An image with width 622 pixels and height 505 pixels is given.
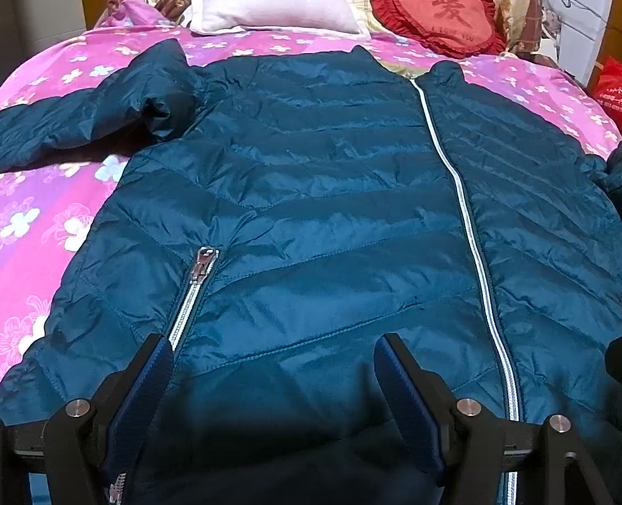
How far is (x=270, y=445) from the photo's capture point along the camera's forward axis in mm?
122

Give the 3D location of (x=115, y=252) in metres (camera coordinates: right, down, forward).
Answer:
(-0.116, 0.000, 0.181)

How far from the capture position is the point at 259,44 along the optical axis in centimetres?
55.1

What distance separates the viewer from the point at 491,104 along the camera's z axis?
1.334ft

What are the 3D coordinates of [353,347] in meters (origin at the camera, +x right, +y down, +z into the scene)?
(0.020, 0.044, 0.156)

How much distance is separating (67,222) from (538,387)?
340 millimetres

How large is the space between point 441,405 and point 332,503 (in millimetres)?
71

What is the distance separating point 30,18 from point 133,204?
164.6 centimetres

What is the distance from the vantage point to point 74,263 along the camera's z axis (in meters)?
0.174

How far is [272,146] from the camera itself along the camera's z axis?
0.898 ft

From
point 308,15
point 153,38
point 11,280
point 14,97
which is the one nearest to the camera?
point 11,280

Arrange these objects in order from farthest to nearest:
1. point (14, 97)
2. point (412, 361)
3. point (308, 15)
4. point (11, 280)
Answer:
1. point (308, 15)
2. point (14, 97)
3. point (11, 280)
4. point (412, 361)

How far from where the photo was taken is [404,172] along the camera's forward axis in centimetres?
26.8

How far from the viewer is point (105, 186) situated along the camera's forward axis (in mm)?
253

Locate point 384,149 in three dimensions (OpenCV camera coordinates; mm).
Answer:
(68, -93, 297)

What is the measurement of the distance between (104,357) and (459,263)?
0.209m

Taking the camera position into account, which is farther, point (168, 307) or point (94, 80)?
point (94, 80)

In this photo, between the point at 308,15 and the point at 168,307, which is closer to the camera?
the point at 168,307

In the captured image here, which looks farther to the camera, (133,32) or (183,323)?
(133,32)

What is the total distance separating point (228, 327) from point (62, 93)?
1.653 ft

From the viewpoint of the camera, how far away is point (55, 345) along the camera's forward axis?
0.135 meters

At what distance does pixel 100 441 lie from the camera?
0.057 m

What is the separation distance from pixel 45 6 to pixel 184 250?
162.7 centimetres
